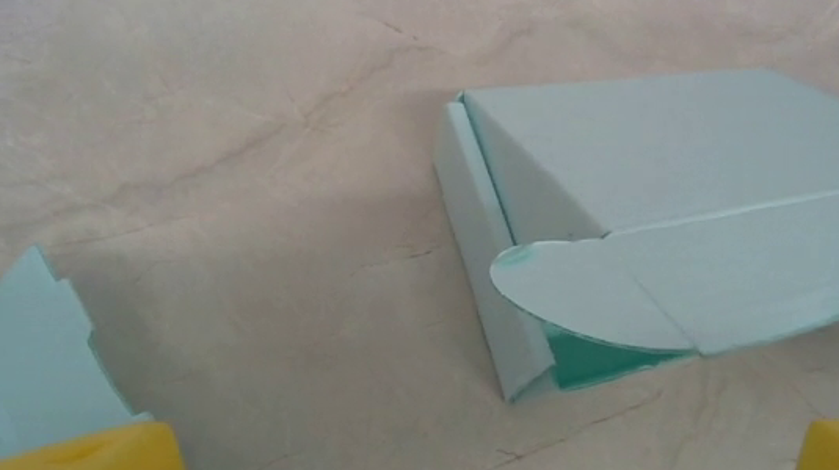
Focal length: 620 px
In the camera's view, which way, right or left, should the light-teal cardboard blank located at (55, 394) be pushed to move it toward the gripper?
right
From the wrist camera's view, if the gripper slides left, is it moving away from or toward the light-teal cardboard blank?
toward
